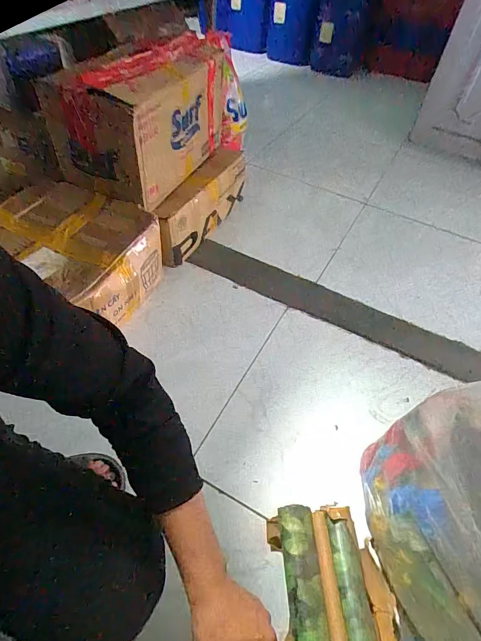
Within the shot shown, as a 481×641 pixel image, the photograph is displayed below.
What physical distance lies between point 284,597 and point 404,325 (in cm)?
73.0

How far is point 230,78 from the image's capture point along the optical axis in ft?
3.802

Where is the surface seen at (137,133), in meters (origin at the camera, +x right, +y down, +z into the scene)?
(-0.227, -0.413, 0.806)

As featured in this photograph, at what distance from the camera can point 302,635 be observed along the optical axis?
0.520 m

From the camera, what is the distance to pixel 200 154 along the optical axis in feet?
3.823

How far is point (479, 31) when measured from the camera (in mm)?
1502

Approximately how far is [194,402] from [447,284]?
912 mm

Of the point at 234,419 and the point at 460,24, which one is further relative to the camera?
the point at 460,24

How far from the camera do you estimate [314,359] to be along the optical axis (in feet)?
2.963

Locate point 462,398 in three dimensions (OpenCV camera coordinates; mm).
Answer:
(323, 114, 530)

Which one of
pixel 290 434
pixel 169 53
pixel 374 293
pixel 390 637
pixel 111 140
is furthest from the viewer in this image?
pixel 374 293

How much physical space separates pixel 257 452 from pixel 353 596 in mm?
277

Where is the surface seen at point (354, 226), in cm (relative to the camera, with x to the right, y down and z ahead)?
(41.3, -34.1, 132.7)

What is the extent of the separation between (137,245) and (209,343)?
293 mm

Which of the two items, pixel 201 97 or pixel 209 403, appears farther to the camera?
pixel 201 97

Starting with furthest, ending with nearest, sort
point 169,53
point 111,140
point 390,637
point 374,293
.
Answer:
point 374,293
point 169,53
point 111,140
point 390,637

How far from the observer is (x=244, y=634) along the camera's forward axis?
1.072 feet

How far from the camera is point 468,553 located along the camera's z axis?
1.268 ft

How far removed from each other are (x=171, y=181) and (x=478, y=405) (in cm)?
91.5

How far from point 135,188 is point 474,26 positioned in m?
1.649

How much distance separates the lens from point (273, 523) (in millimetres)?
640

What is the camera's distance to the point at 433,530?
46.0cm
